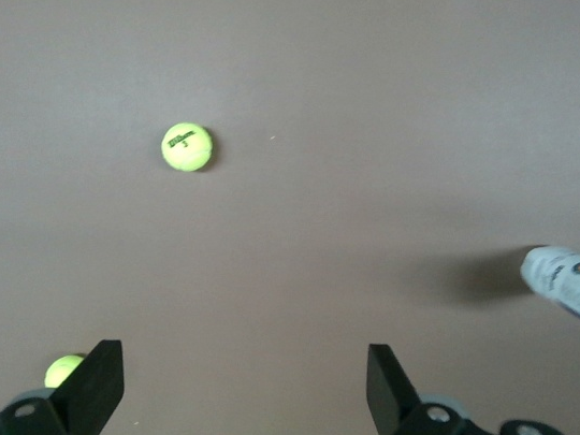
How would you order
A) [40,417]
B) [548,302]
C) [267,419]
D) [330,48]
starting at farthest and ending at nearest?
[267,419] → [548,302] → [330,48] → [40,417]

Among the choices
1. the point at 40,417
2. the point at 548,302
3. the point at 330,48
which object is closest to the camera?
the point at 40,417

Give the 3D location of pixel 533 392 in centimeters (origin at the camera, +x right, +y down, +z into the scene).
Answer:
(37.9, 27.3, 66.6)

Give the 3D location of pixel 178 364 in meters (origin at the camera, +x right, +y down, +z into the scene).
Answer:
(-0.183, 0.241, 0.678)

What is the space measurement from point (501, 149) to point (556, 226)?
0.466 ft

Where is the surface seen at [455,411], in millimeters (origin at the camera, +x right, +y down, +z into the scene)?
(43, 50, 110)

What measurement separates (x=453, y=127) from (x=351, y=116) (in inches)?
5.82

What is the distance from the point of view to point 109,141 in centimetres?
62.6

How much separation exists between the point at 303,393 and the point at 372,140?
0.42 metres

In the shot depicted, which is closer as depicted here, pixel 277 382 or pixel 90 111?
pixel 90 111

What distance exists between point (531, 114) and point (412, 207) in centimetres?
21.1

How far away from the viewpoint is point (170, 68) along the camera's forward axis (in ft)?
1.99

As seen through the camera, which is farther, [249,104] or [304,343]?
[304,343]

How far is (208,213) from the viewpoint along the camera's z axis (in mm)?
639

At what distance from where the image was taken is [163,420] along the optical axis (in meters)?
0.69

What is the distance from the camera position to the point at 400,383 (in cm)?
12.4

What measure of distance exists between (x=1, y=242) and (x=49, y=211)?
0.334ft

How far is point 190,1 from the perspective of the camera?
592 millimetres

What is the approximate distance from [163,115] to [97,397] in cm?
55.0

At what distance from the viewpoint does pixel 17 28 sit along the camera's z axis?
0.60 metres

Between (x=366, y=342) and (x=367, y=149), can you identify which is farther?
(x=366, y=342)

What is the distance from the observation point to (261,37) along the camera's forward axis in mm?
597

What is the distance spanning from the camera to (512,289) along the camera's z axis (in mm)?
643
